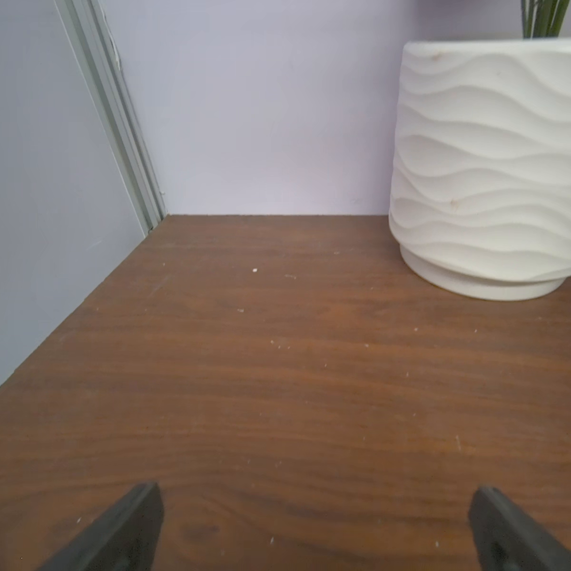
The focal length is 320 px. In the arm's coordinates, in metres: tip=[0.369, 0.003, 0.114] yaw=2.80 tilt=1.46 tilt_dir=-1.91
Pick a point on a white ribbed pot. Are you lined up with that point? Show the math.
White ribbed pot: at (536, 129)
Going straight down, the gripper lands: below the image
Gap right in the image: about 0.151 m
Gap up in the image: about 0.185 m
Image right, in the arm's axes = (cos(yaw), sin(yaw)) = (cos(2.80), sin(2.80)) = (-0.942, 0.335)
Image up, in the arm's axes = (-sin(yaw), cos(yaw)) = (-0.335, -0.942)
Move = gap right * image right + gap up * image up = 0.151 * (-0.942, 0.335) + 0.185 * (-0.335, -0.942) = (-0.204, -0.124) m
Target = tip + move = (0.369, 0.003) + (-0.204, -0.124) = (0.165, -0.121) m
Distance to move = sqrt((-0.204)^2 + (-0.124)^2) = 0.239 m
Lined up (within 0.02 m)? 0.239 >= 0.02, so no
